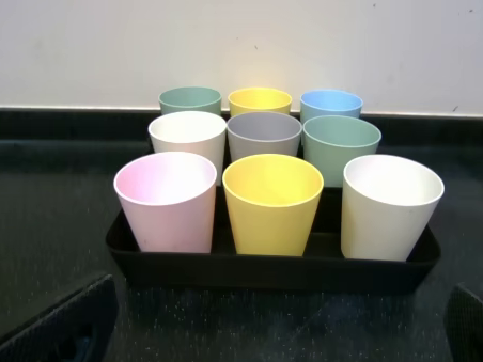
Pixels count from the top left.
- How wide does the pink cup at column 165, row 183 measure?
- 6.6 cm
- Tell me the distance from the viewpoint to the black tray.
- 25.9 cm
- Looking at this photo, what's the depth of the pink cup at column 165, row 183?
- 28.1 cm
